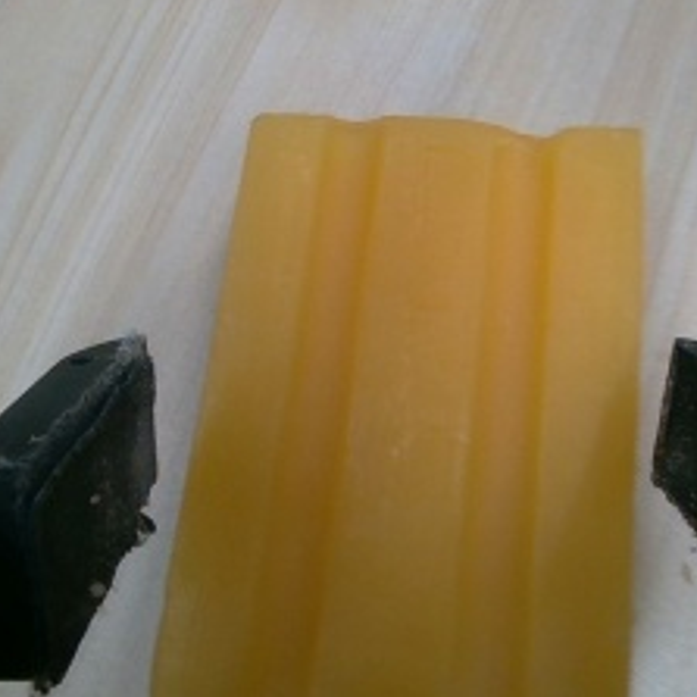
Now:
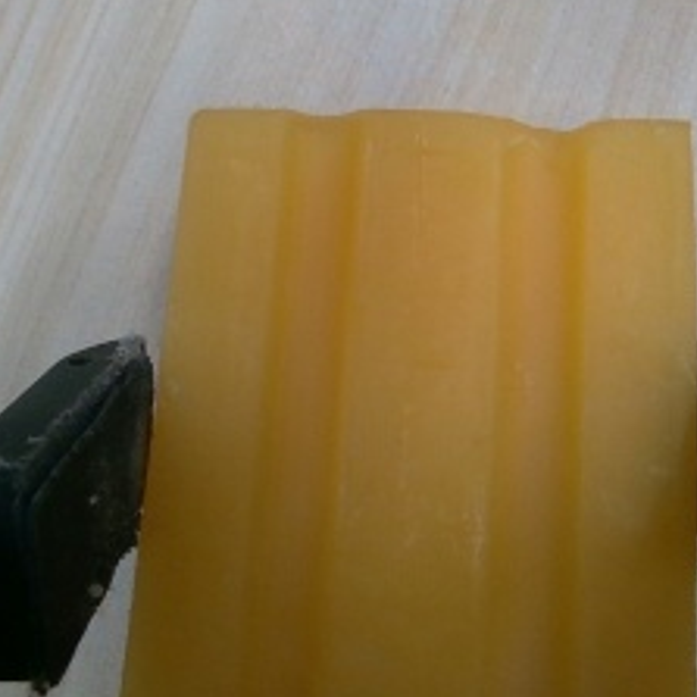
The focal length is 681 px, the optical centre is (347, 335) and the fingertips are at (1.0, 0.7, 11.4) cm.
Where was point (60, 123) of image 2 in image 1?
[144, 134]
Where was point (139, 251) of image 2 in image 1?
[200, 237]
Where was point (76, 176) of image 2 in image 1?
[154, 175]
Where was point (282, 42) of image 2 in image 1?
[326, 75]
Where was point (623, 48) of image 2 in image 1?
[606, 84]
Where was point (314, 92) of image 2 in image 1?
[350, 115]
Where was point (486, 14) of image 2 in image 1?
[494, 55]
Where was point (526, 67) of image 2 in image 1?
[525, 98]
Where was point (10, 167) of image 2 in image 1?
[102, 167]
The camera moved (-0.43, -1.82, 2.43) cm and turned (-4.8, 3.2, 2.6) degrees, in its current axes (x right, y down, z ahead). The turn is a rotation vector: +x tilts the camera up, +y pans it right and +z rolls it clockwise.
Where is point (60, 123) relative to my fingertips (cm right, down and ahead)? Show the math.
In image 1: (144, 134)
Lens distortion: small
Corrected for the turn = (144, 134) rotated by (4.8, -3.2, -2.6) degrees = (85, 77)
Shift in y = 77 - 123 = -46 px
Pixels from centre = 77 - 335 = -258 px
Depth = (focal length * move down - pixels from centre * move ahead) / shift = (681 * (-1.82) - (-258) * 2.43) / (-46) = (-1239.42 - (-626.94)) / (-46) = -612.48 / (-46) = 13.3 cm
Right of the camera = (x - centre x) * depth / focal length = (60 - 347) * 13.3 / 681 = -5.6 cm
Down from the camera = (y - centre y) * depth / focal length = (123 - 335) * 13.3 / 681 = -4.1 cm
From the fingertips = (right, down, depth) - fingertips = (-5.6, -4.1, 13.3) - (1.0, 0.7, 11.4) = (-6.6, -4.8, 1.9) cm
Between the fingers? no
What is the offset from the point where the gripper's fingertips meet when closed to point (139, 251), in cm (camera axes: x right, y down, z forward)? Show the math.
In image 1: (200, 237)
Lens distortion: small
Corrected for the turn = (200, 237) rotated by (4.8, -3.2, -2.6) degrees = (151, 184)
Shift in y = 184 - 251 = -67 px
Pixels from centre = 184 - 335 = -151 px
Depth = (focal length * move down - pixels from centre * move ahead) / shift = (681 * (-1.82) - (-151) * 2.43) / (-67) = (-1239.42 - (-366.93)) / (-67) = -872.49 / (-67) = 13.0 cm
Right of the camera = (x - centre x) * depth / focal length = (139 - 347) * 13.0 / 681 = -4.0 cm
Down from the camera = (y - centre y) * depth / focal length = (251 - 335) * 13.0 / 681 = -1.6 cm
From the fingertips = (right, down, depth) - fingertips = (-4.0, -1.6, 13.0) - (1.0, 0.7, 11.4) = (-5.0, -2.3, 1.6) cm
Between the fingers? no
